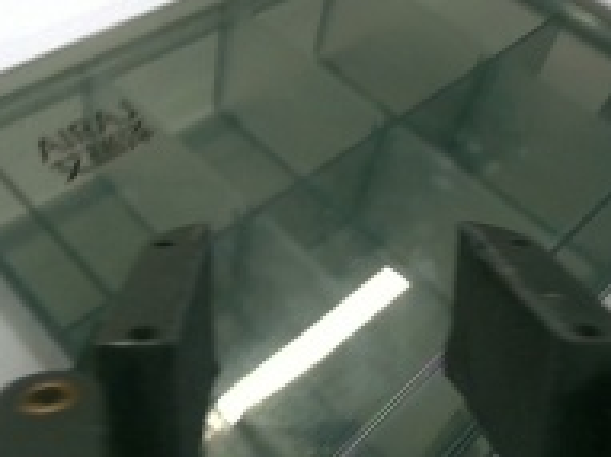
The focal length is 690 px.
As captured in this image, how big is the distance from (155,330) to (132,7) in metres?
0.220

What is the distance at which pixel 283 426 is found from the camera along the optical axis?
4.93 inches

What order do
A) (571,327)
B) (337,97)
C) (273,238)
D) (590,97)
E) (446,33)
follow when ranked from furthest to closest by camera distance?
(590,97), (446,33), (337,97), (273,238), (571,327)

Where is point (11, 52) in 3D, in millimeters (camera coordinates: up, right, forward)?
(62, -104, 240)

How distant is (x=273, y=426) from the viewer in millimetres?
125

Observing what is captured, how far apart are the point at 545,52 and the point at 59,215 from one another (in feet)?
0.566

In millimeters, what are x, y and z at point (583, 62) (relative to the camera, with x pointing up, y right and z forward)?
(56, 93, 236)

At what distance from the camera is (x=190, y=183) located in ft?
0.511

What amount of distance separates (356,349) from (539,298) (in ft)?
0.207

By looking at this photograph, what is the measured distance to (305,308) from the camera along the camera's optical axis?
0.143m

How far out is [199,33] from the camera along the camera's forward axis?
0.655 feet

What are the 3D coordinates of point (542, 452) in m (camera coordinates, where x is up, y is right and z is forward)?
(-0.024, 0.025, 0.074)

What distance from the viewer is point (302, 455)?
0.122 metres

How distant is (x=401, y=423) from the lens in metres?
0.128

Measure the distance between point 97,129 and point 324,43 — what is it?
0.093 meters

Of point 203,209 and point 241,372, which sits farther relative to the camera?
point 203,209

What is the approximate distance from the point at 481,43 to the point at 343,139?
60 millimetres

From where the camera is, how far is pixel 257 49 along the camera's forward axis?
0.651 ft

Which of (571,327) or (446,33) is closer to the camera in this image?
(571,327)

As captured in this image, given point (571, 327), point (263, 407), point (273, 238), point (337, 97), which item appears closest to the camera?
point (571, 327)

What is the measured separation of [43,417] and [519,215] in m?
0.129

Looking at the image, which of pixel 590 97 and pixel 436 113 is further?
pixel 590 97

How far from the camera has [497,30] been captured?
22.9cm
